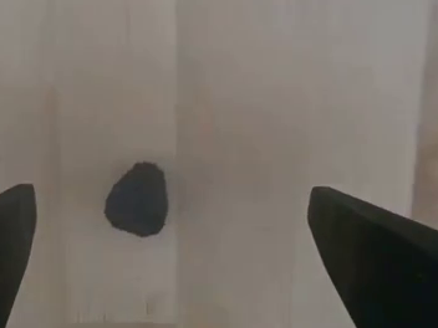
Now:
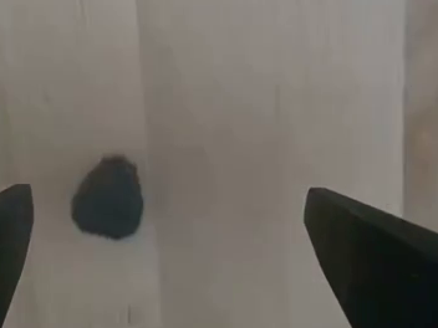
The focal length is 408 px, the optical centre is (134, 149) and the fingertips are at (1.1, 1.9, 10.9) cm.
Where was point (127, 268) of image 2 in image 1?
[149, 263]
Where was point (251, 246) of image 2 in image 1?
[263, 250]
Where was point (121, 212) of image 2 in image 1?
[148, 212]
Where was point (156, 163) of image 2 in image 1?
[182, 167]
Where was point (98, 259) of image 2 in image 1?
[125, 253]
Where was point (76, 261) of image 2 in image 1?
[105, 254]
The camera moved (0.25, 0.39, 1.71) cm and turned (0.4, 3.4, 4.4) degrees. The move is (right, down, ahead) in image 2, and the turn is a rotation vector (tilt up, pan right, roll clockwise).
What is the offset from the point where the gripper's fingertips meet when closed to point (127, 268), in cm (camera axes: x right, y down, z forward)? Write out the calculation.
Same point in image 1: (149, 263)
Lens distortion: small
Corrected for the turn = (149, 263) rotated by (-0.4, -3.4, -4.4) degrees = (134, 265)
Shift in x = 134 - 127 = 7 px, too small to triangulate
Depth: about 14.7 cm
Right of the camera = (x - centre x) * depth / focal length = (127 - 134) * 14.7 / 408 = -0.3 cm
Down from the camera = (y - centre y) * depth / focal length = (268 - 149) * 14.7 / 408 = 4.3 cm
From the fingertips = (right, down, depth) - fingertips = (-0.3, 4.3, 14.7) - (1.1, 1.9, 10.9) = (-1.4, 2.4, 3.8) cm
Between the fingers? no
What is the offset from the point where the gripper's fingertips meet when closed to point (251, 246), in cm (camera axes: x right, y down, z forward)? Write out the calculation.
Same point in image 1: (263, 250)
Lens distortion: small
Corrected for the turn = (263, 250) rotated by (-0.4, -3.4, -4.4) degrees = (244, 242)
Shift in x = 244 - 251 = -7 px, too small to triangulate
Depth: about 14.8 cm
Right of the camera = (x - centre x) * depth / focal length = (251 - 134) * 14.8 / 408 = 4.2 cm
Down from the camera = (y - centre y) * depth / focal length = (246 - 149) * 14.8 / 408 = 3.5 cm
From the fingertips = (right, down, depth) - fingertips = (4.2, 3.5, 14.8) - (1.1, 1.9, 10.9) = (3.1, 1.6, 3.9) cm
Between the fingers? no
